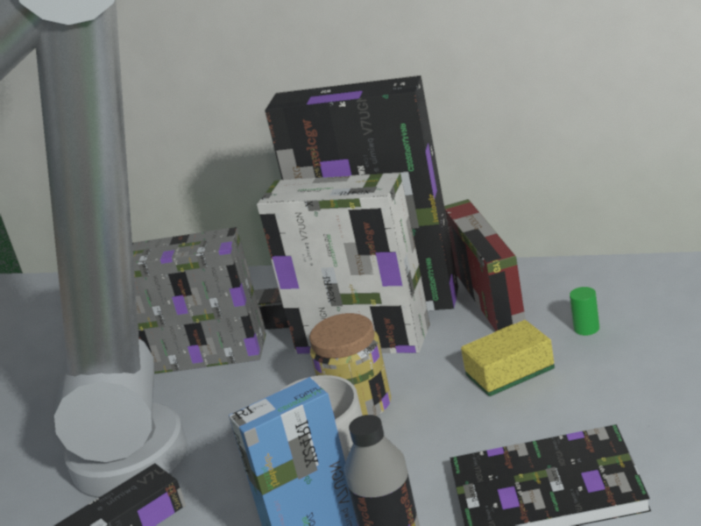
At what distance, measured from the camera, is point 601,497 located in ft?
3.584

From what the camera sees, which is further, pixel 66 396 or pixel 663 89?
pixel 663 89

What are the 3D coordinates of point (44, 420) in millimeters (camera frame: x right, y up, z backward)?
(-372, -191, -1428)

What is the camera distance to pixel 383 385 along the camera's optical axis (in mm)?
1289

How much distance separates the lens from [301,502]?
1.084 m

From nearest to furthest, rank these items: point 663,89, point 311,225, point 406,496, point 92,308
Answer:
point 406,496 → point 92,308 → point 311,225 → point 663,89

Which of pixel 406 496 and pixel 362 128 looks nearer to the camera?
pixel 406 496

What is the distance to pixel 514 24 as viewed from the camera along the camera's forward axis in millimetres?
1554

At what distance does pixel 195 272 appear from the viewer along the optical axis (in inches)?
54.86

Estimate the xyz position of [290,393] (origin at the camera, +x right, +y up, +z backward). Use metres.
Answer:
(-0.055, -0.118, -1.067)

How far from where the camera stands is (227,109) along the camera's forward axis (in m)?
1.743

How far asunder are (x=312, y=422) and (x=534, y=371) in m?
0.342

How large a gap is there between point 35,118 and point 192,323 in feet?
1.965

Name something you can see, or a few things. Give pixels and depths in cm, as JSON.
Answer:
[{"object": "box", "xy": [346, 256], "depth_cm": 135.1}]

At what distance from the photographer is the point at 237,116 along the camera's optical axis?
1744mm

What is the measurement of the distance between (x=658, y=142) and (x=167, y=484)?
810 millimetres

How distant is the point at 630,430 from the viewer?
1.194 meters

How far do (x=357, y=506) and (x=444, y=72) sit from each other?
2.441ft
